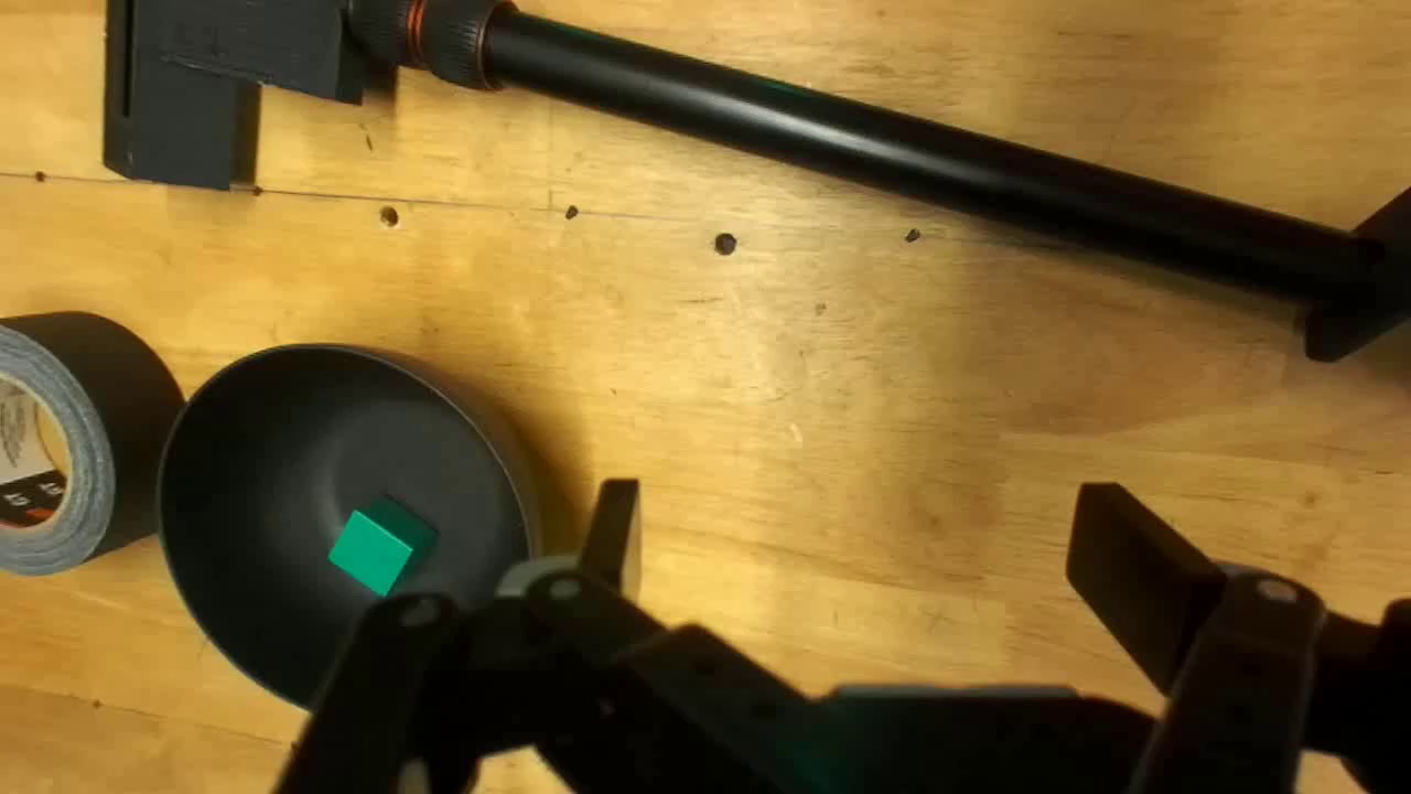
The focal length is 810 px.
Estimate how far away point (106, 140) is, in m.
0.351
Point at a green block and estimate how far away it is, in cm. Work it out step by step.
Location: (384, 544)
Endpoints: (357, 579), (406, 510)
Size in the image = sqrt((406 - 357)**2 + (579 - 510)**2) = 85 px
True size ~ 3.9 cm
Depth = focal length * true size / size in the image = 810 * 3.9 / 85 = 37.2 cm
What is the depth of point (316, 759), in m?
0.082
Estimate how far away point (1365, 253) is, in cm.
26.6
